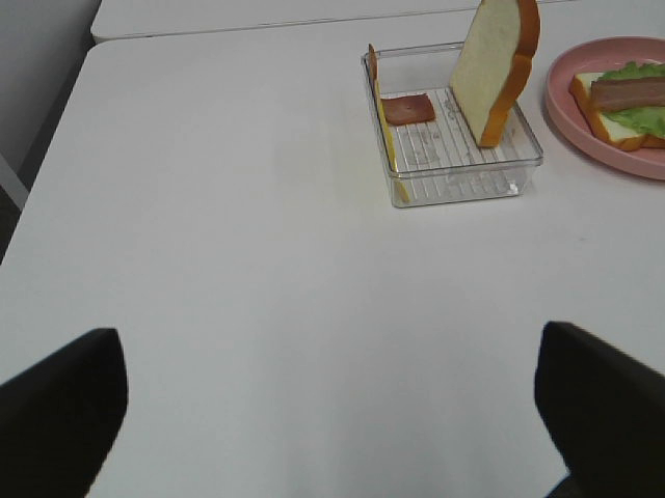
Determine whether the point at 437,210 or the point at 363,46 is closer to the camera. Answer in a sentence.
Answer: In the depth comparison of the point at 437,210 and the point at 363,46, the closer one is the point at 437,210.
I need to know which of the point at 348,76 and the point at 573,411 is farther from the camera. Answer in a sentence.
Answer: Between the point at 573,411 and the point at 348,76, the one that lies farther from the camera is the point at 348,76.
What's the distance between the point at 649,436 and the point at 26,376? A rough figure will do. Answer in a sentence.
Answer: Going straight from the point at 649,436 to the point at 26,376 covers 11cm.
